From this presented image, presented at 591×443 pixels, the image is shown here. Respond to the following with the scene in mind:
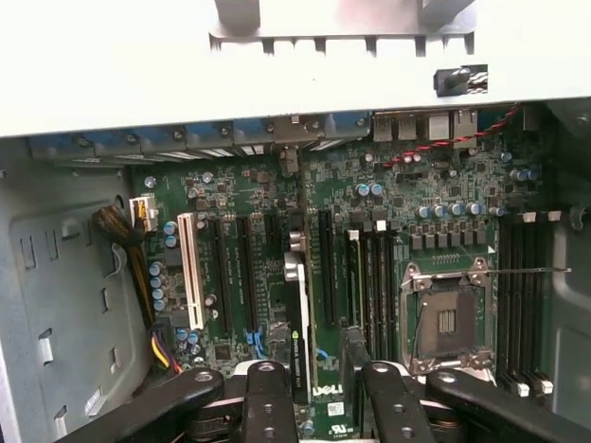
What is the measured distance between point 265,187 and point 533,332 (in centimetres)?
25.3

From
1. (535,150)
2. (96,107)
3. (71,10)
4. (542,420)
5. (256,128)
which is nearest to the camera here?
(542,420)

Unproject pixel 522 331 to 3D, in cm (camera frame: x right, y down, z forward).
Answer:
(19.0, 9.2, 30.8)

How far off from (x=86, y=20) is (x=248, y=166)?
0.160 meters

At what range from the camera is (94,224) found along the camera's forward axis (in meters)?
0.210

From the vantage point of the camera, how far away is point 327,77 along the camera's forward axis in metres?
0.127

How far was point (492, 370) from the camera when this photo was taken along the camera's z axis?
1.018 ft

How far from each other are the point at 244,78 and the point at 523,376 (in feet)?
1.083

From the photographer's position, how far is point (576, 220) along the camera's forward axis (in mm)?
281

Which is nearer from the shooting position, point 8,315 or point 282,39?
point 8,315

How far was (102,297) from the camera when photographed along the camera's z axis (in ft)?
0.722

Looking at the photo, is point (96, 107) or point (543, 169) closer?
point (96, 107)

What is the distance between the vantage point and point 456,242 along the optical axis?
28.8cm

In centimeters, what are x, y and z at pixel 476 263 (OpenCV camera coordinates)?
(14.6, 3.4, 29.8)

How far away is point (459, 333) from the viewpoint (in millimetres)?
304

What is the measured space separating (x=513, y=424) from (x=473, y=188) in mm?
240

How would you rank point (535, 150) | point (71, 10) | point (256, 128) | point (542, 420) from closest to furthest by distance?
point (542, 420)
point (256, 128)
point (71, 10)
point (535, 150)

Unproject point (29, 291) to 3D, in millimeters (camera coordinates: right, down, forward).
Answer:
(-112, 29, 154)

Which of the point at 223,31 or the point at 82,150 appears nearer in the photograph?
the point at 82,150

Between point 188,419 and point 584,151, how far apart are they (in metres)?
0.311

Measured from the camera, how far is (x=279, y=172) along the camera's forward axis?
0.279 meters

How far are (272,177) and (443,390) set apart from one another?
0.207 m

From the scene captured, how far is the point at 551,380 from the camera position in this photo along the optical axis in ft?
1.024
